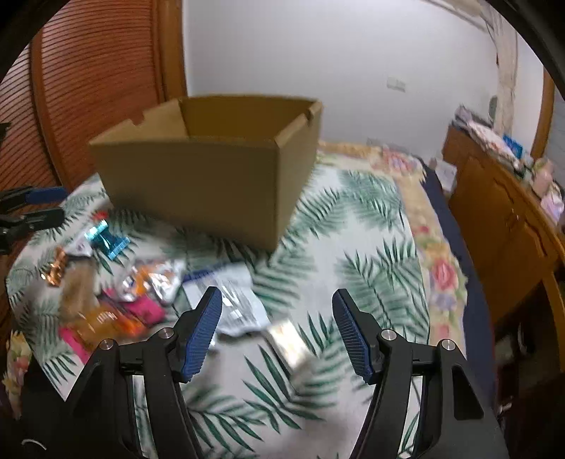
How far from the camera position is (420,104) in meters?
1.341

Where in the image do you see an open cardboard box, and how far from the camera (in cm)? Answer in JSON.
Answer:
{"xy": [198, 180], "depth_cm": 19.4}

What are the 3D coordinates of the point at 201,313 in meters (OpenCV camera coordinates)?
(-0.033, 0.035, 0.086)

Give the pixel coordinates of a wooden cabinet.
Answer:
(501, 219)

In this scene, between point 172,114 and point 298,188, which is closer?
point 298,188

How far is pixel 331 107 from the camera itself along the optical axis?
164.6 cm

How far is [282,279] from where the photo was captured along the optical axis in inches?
8.41

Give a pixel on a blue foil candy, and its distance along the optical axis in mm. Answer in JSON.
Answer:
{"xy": [106, 238], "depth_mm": 230}

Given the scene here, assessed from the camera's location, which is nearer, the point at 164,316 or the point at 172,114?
the point at 164,316

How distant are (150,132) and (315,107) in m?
0.302

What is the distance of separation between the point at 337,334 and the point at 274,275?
86 mm

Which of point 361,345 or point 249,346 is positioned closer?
point 361,345

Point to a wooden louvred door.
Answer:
(85, 88)

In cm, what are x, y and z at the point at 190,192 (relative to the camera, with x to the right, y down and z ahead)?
(-8.9, -4.3, 21.0)

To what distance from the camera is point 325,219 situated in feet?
0.916

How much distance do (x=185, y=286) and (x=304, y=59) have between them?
1950 millimetres

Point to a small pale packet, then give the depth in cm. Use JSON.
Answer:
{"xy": [290, 340], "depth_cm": 15.6}

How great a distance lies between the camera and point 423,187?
2.876ft

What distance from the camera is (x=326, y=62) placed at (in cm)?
135.5

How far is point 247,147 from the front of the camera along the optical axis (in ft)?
0.507

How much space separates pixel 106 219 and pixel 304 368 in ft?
1.137

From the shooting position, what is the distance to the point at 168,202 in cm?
23.7
